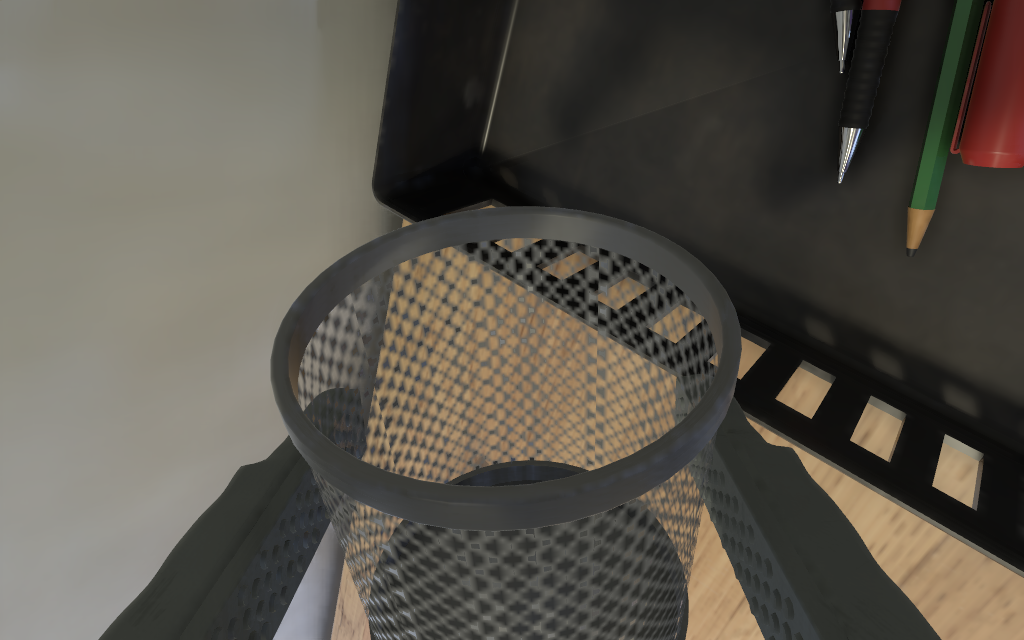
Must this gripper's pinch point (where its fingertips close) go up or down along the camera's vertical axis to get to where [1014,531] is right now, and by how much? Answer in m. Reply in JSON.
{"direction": "down", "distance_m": 0.035}

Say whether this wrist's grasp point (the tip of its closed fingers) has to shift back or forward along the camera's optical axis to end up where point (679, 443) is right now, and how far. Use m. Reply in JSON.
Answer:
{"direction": "back", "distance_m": 0.074}

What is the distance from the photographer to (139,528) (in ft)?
1.086

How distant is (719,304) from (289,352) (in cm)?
7.6

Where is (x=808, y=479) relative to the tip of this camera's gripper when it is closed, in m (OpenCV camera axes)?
(0.050, 0.004, -0.052)

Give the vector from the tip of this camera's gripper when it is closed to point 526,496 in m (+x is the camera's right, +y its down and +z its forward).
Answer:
(0.000, 0.000, -0.080)

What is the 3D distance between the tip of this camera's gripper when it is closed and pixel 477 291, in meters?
0.179

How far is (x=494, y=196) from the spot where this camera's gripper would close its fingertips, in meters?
0.152

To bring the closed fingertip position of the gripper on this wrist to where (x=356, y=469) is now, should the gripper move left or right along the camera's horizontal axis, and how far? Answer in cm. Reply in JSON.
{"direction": "left", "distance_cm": 2.3}

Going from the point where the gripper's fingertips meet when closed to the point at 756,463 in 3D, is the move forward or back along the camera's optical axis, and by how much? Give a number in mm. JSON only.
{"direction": "back", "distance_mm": 47}

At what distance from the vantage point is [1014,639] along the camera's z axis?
0.237 meters

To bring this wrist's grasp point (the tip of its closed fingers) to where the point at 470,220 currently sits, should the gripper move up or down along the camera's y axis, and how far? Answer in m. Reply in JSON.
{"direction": "up", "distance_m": 0.046}

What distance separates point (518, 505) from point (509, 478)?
12.2cm

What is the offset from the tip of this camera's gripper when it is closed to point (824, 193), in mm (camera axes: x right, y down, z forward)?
(106, -67, 61)

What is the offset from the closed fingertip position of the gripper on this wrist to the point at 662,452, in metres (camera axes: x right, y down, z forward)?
(0.019, -0.005, -0.076)

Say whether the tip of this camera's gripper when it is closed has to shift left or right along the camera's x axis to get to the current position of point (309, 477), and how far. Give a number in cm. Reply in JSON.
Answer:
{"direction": "left", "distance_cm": 4.1}

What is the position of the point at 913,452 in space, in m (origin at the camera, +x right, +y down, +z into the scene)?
(0.123, 0.041, 0.202)

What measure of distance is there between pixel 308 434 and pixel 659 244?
7.7cm

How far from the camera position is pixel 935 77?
0.200m

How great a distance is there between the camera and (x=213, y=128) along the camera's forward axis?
0.846 feet
